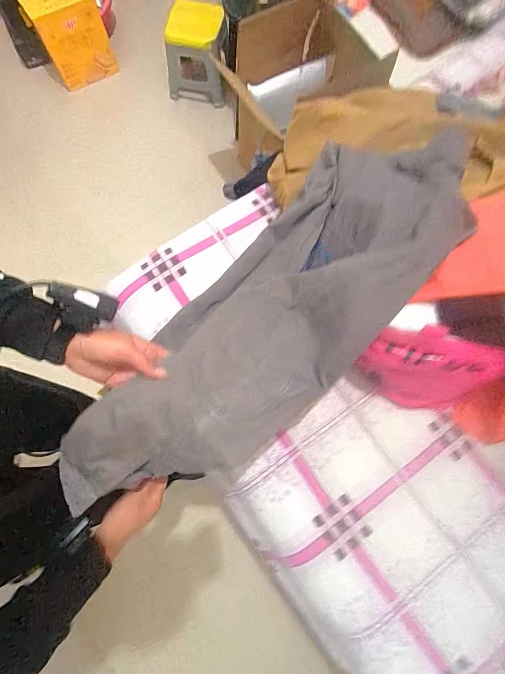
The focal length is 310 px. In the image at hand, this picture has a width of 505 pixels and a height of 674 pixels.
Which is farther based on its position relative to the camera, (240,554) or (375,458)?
(240,554)

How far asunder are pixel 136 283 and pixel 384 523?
69.1 centimetres

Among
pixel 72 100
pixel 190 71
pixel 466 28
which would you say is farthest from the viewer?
pixel 72 100

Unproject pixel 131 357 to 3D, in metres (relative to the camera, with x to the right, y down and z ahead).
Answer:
(-0.143, 0.025, 0.372)

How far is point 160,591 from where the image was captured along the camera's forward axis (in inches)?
50.84

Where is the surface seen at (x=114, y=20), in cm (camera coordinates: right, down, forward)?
(-80.0, -182.8, 181.8)

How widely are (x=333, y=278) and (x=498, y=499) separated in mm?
568

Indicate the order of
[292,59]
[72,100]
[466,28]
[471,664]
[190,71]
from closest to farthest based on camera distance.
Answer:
[471,664] → [466,28] → [292,59] → [190,71] → [72,100]

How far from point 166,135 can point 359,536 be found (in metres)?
2.25

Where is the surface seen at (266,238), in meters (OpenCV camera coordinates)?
(0.027, -0.182, 0.583)

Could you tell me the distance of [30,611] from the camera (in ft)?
1.20

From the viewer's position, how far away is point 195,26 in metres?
1.33

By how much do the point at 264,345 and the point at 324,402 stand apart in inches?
9.85

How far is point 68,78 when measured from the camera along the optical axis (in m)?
1.53

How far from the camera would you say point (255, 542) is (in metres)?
0.73

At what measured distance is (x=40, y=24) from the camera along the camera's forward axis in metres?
1.33

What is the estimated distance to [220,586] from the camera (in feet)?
4.07

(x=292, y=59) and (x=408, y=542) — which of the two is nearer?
(x=408, y=542)

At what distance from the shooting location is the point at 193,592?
49.51 inches

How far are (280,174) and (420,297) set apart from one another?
1.395 ft

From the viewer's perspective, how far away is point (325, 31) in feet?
3.90

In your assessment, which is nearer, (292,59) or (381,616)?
(381,616)

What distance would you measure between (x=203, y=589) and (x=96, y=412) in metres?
1.28
